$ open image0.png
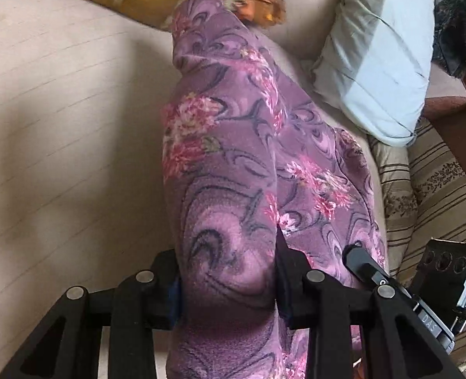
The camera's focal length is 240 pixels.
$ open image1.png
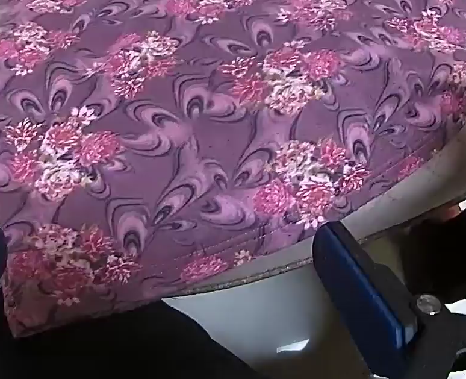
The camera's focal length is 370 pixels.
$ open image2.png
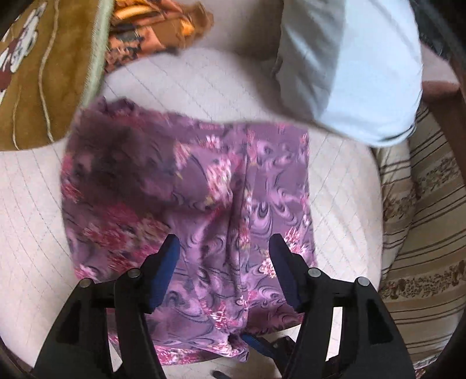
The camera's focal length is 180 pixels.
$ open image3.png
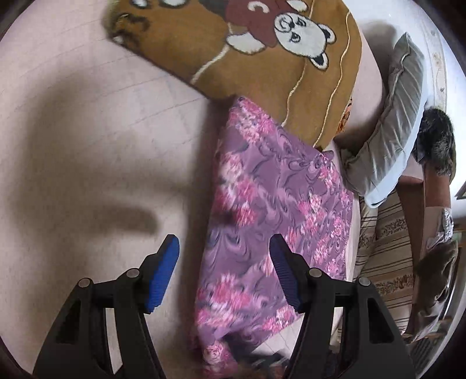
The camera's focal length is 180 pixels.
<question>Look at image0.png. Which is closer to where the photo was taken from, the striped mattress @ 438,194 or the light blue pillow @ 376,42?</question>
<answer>The light blue pillow</answer>
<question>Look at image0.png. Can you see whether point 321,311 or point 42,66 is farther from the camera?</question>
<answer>Point 42,66</answer>
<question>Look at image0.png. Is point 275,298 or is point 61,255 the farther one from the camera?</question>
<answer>Point 61,255</answer>
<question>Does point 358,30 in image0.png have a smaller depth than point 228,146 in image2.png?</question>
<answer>No</answer>
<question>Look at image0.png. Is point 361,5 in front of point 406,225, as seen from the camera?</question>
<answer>Yes</answer>
